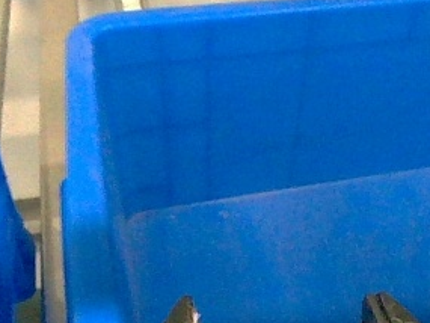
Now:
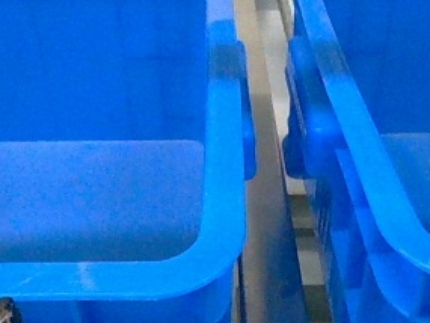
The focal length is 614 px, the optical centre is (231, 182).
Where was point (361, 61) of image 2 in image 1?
[182, 133]
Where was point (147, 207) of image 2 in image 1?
out of view
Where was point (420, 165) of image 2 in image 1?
[263, 238]
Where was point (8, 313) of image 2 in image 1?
on the gripper
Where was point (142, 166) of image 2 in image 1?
out of view
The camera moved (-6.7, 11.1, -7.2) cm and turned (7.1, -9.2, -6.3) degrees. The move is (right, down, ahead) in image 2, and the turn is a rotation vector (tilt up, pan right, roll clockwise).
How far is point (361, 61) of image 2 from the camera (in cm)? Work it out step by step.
In image 1: (182, 133)
Lens distortion: small
With the camera's turn undone = (182, 133) rotated by (-7.1, 9.2, 6.3) degrees = (282, 210)
Disparity in y = 210 - 61 = 149 px
Pixels from centre = 210 - 182 = 28 px
Depth = (focal length * move down - pixels from centre * move ahead) / disparity = (614 * 11.1 - 28 * (-7.2)) / 149 = (6815.4 - (-201.6)) / 149 = 7017 / 149 = 47.1 cm
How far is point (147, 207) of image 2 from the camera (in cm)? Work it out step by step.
In image 1: out of view, so can't triangulate
Depth ≈ 45.2 cm
